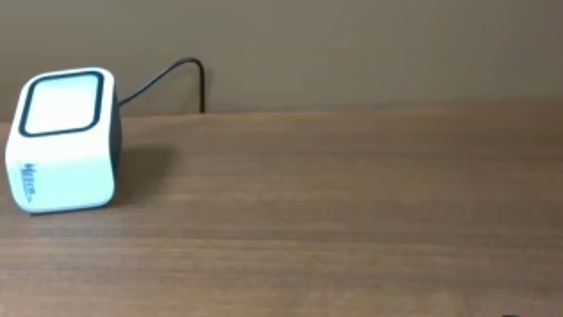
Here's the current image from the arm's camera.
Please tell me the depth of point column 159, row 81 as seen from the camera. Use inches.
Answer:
~24.8in.
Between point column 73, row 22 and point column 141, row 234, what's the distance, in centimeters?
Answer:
~28.1cm.
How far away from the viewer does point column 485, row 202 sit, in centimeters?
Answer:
~46.3cm.
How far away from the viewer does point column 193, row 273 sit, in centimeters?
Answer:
~40.3cm.
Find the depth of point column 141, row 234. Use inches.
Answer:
~17.6in.
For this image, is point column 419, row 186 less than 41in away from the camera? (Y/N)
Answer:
Y.
